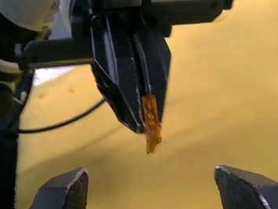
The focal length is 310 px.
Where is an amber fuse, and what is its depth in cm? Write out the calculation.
Location: (150, 130)
Opposite edges: (150, 95), (154, 149)
Apparent span = sqrt((154 - 150)^2 + (149 - 95)^2) = 54 px
True span ≈ 2.1 cm
Distance from the camera = focal length * true span / apparent span = 310 * 2.1 / 54 = 12.1 cm
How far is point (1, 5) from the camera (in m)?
0.235
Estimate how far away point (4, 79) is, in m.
0.287
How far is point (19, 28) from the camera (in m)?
0.249
